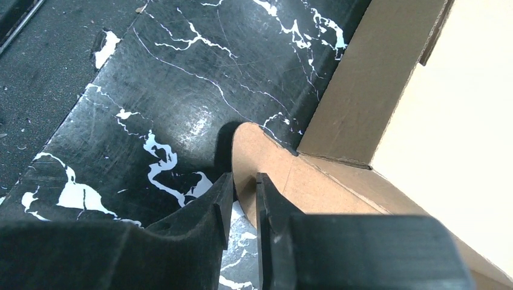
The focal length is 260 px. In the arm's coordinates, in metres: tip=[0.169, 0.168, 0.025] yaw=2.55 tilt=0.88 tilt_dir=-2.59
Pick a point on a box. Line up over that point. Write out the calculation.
Box: at (353, 149)
Where the gripper would land: (235, 175)
Offset right in the image: about 0.047 m
Offset up in the image: about 0.017 m
Image right, in the arm's axes = (cos(yaw), sin(yaw)) = (cos(2.55), sin(2.55)) = (-0.830, 0.558)
Image up, in the arm's axes = (-sin(yaw), cos(yaw)) = (-0.558, -0.830)
Move = offset right * image right + offset up * image up = 0.047 * (-0.830, 0.558) + 0.017 * (-0.558, -0.830) = (-0.048, 0.012) m
New position = tip + move = (0.169, 0.168) + (-0.048, 0.012) = (0.121, 0.180) m
Distance to move = sqrt((-0.048)^2 + 0.012^2) = 0.049 m
Lined up already (within 0.02 m)? 0.049 >= 0.02, so no
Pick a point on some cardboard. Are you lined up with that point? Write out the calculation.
Cardboard: at (326, 179)
Where the gripper would land: (235, 175)
Offset right in the image: about 0.069 m
Offset up in the image: about -0.009 m
Image right, in the arm's axes = (cos(yaw), sin(yaw)) = (cos(2.55), sin(2.55)) = (-0.830, 0.558)
Image up, in the arm's axes = (-sin(yaw), cos(yaw)) = (-0.558, -0.830)
Move = offset right * image right + offset up * image up = 0.069 * (-0.830, 0.558) + (-0.009) * (-0.558, -0.830) = (-0.052, 0.046) m
New position = tip + move = (0.169, 0.168) + (-0.052, 0.046) = (0.117, 0.214) m
Distance to move = sqrt((-0.052)^2 + 0.046^2) = 0.069 m
Lined up (within 0.02 m)? 0.069 >= 0.02, so no
